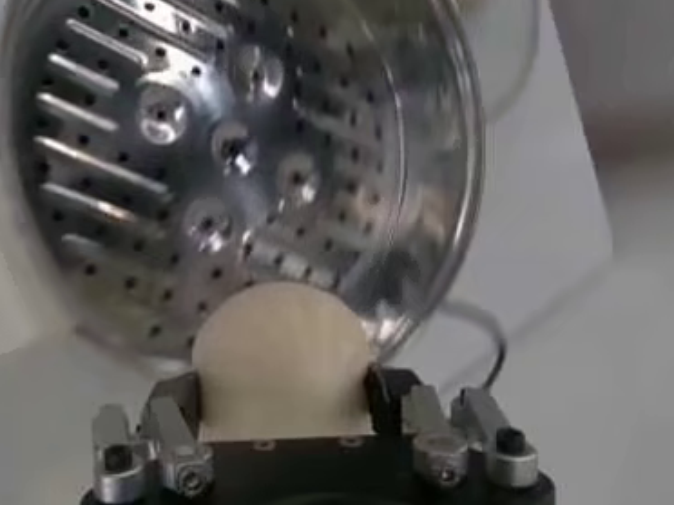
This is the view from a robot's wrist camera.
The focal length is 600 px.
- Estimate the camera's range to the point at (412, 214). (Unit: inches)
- About 17.1 inches
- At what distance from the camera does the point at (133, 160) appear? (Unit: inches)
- About 13.6 inches
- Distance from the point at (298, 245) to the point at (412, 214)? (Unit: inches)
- About 3.4 inches
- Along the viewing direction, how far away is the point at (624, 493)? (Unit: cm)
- About 47.9 centimeters
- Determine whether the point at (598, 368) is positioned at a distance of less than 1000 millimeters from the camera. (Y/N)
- Y
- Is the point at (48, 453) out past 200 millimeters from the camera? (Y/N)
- Y
